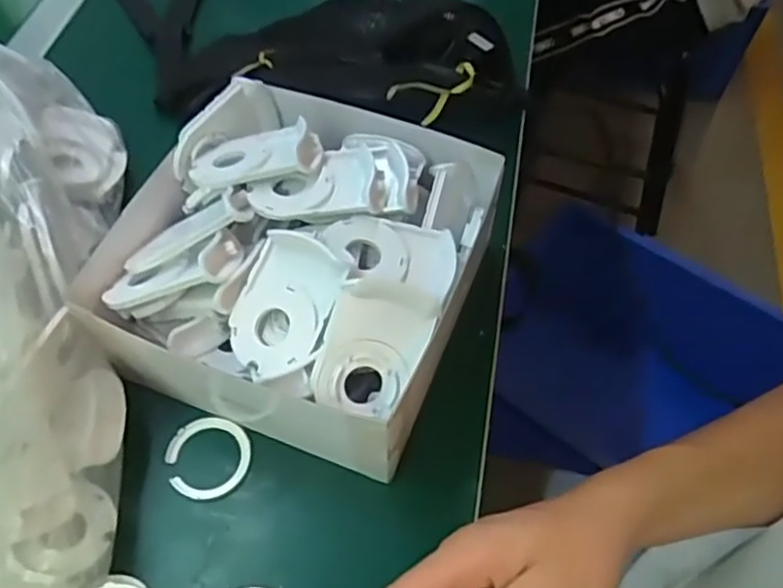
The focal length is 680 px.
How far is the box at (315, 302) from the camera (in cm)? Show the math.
Edge pixels: (131, 199), (454, 329)
True size ≈ 22.5 cm
Size in pixels = √((454 - 131)² + (329 - 199)²) = 348 px
Depth = focal length · true size / size in pixels = 680 · 22.5 / 348 = 44.0 cm
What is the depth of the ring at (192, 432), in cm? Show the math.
Edge pixels: (164, 458), (251, 458)
True size ≈ 5.4 cm
Size in pixels = 251 - 164 = 87 px
Depth = focal length · true size / size in pixels = 680 · 5.4 / 87 = 42.2 cm
